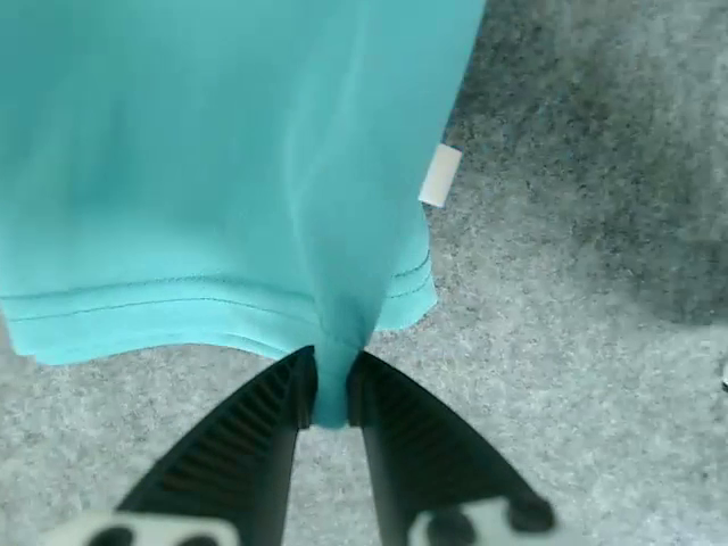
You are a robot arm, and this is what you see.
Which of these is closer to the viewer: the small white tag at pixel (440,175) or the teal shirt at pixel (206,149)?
The teal shirt
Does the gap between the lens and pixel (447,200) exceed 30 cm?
No
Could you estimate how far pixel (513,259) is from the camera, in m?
0.18 m
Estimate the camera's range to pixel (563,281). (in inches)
7 in
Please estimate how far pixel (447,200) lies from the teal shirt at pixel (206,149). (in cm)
8 cm
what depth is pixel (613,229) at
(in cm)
18 cm
